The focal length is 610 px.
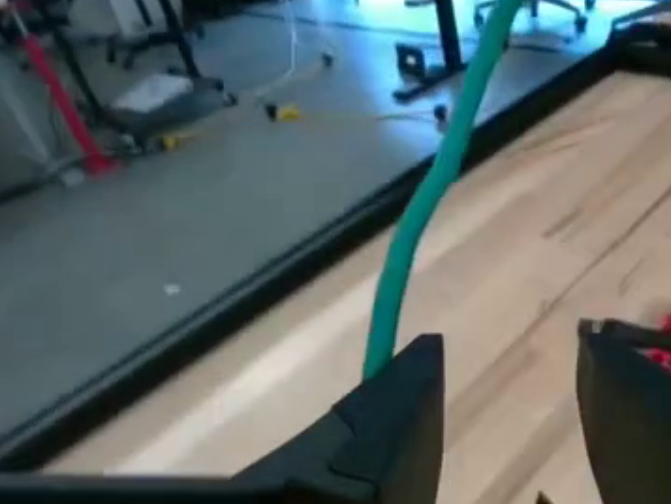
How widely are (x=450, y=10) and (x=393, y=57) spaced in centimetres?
56.0

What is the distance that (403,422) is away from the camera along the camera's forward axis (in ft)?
0.23

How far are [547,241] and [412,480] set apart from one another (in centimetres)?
32.9

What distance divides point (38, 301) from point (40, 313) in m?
0.07

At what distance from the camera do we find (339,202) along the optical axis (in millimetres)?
2168

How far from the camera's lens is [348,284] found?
39.1cm

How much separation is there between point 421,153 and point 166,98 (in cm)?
147.3

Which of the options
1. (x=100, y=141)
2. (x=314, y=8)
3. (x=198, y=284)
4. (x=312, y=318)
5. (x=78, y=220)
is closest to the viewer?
(x=312, y=318)

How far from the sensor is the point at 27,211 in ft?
9.05

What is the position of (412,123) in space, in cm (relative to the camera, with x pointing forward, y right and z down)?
(258.4, 33.4, -54.9)

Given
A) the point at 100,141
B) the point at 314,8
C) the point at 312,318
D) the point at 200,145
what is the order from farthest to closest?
1. the point at 314,8
2. the point at 100,141
3. the point at 200,145
4. the point at 312,318

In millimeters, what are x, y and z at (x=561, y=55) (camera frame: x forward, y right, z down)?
(2816, 1091, -956)

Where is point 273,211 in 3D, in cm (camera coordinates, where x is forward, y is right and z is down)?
(223.1, -20.9, -14.3)

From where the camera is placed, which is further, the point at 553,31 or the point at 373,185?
the point at 553,31

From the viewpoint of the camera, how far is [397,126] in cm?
260.1

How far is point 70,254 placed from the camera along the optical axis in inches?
91.88

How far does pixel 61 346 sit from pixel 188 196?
0.83m

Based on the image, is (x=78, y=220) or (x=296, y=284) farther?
(x=78, y=220)

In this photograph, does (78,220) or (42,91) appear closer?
(78,220)

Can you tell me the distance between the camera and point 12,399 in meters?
1.72

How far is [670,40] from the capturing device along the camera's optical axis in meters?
0.55

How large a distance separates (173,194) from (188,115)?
0.82m

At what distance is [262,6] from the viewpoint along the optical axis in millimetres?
4725
